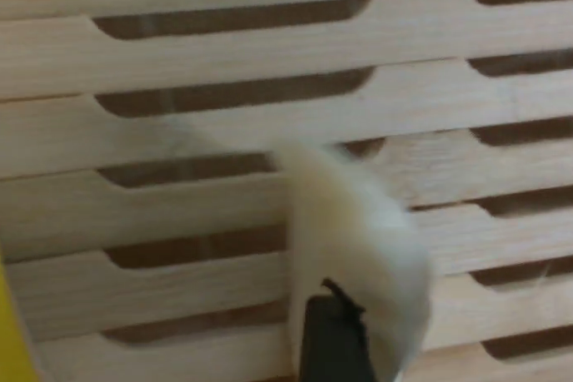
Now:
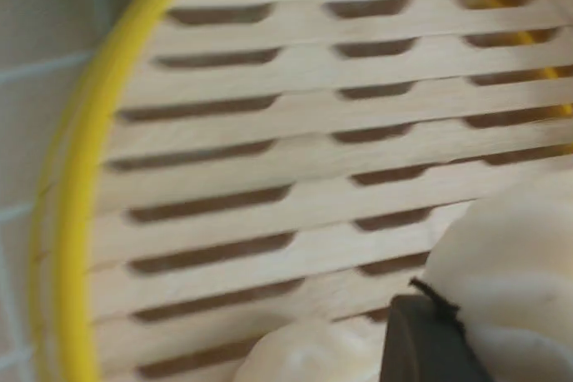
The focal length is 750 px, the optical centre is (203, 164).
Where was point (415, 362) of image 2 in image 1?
on the gripper
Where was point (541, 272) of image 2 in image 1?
moved
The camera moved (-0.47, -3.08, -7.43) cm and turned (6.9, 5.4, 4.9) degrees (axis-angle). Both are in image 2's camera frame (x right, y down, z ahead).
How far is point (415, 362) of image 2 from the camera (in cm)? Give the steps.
In image 1: it moves with the camera, so can't triangulate
Depth ≈ 9.6 cm
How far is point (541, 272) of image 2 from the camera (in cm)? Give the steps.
In image 1: it moved, so can't triangulate
Depth ≈ 10.5 cm
